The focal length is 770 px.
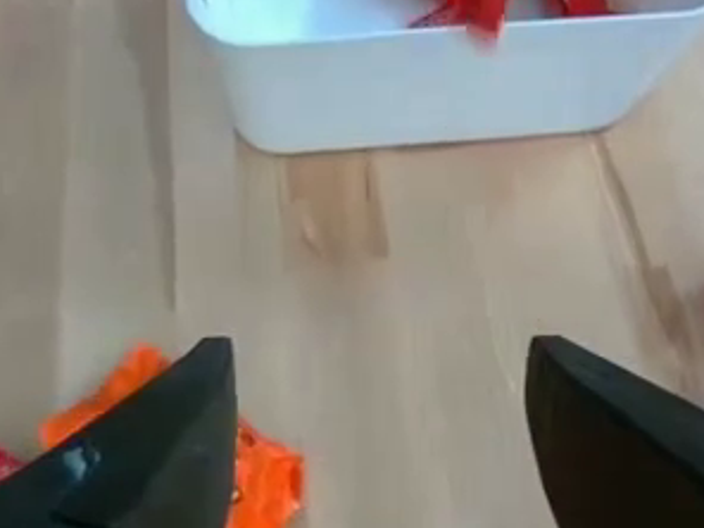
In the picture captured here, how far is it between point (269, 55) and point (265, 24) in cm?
10.5

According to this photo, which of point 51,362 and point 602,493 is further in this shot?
point 51,362

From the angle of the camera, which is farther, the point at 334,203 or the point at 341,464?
the point at 334,203

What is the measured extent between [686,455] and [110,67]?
32.8 centimetres

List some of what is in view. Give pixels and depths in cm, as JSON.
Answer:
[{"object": "white tray", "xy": [288, 63], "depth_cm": 26.6}]

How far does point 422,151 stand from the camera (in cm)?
33.5

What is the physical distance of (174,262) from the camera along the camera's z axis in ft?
1.020

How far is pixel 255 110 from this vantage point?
11.68 inches

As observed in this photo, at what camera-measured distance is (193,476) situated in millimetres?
78

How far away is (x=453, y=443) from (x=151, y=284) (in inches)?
5.18

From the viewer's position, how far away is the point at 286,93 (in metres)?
0.284

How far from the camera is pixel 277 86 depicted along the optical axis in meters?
0.280

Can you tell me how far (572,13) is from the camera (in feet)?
1.121

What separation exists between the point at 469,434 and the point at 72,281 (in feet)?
0.541

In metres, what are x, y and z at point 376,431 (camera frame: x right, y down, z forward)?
(0.009, 0.061, 0.286)

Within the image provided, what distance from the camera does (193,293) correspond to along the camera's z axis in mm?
306

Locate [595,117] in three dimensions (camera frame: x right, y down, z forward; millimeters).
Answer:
(102, -62, 329)

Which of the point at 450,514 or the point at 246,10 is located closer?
the point at 450,514
